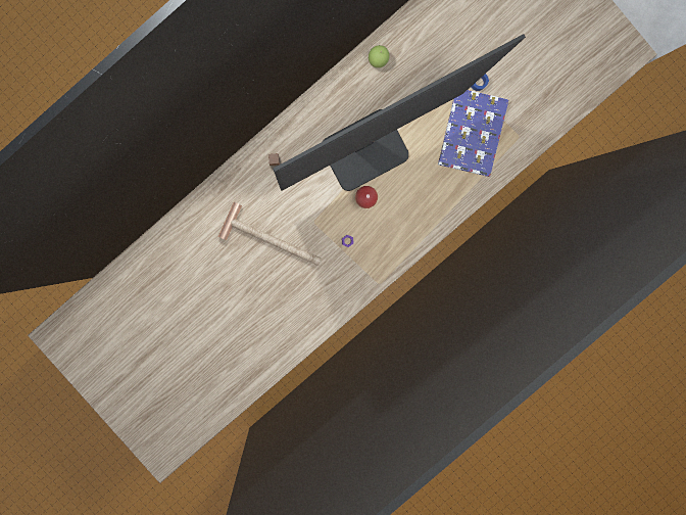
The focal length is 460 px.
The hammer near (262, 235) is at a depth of 4.3 feet.
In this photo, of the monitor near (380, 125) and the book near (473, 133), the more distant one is the book.
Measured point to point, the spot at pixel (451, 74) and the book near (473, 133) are 1.6 feet apart.
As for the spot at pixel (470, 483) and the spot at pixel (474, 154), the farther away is the spot at pixel (470, 483).
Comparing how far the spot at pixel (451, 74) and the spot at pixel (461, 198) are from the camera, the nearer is the spot at pixel (451, 74).
